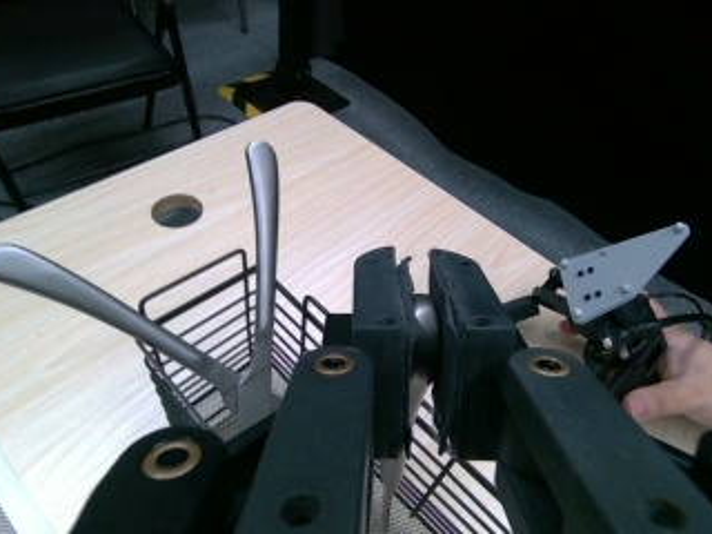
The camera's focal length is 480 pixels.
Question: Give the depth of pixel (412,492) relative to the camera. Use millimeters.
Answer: 329 millimeters

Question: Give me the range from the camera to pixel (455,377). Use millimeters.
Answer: 81 millimeters

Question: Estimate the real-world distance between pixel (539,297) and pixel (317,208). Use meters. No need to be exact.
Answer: 0.24 meters

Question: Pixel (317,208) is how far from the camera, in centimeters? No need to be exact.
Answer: 52 centimeters

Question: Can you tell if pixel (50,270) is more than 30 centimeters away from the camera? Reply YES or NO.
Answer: NO

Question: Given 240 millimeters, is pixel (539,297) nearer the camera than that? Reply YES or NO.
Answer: NO

